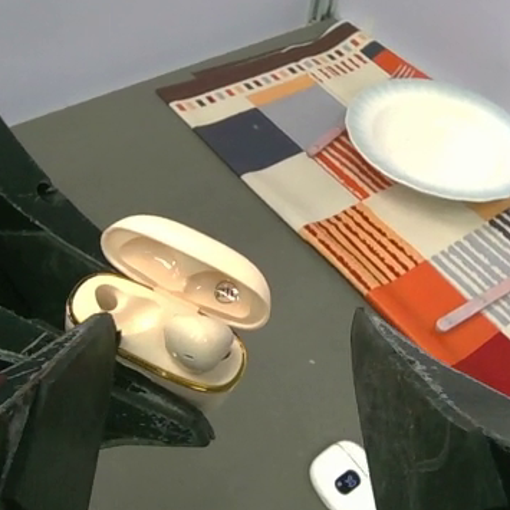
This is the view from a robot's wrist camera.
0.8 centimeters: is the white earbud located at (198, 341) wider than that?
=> Yes.
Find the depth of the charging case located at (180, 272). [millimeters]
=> 167 millimeters or so.
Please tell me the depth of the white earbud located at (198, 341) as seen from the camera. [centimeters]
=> Somewhere near 15.1 centimeters.
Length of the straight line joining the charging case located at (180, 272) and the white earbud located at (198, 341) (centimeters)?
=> My estimate is 2.5 centimeters.
